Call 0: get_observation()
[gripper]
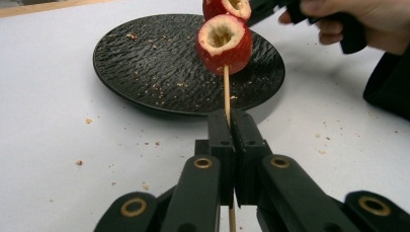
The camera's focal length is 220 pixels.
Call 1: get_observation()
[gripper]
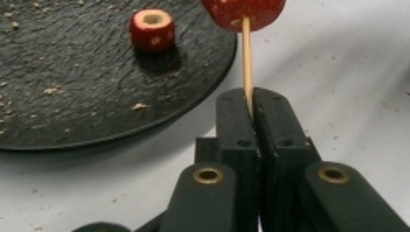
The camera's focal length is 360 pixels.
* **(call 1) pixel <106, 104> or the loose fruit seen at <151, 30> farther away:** the loose fruit seen at <151, 30>
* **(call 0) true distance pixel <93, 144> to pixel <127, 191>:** 5.2 centimeters
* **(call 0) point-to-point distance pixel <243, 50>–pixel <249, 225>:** 10.9 centimeters
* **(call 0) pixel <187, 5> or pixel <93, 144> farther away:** pixel <187, 5>
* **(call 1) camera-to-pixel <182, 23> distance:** 25.9 centimeters
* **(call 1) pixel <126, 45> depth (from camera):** 24.3 centimeters
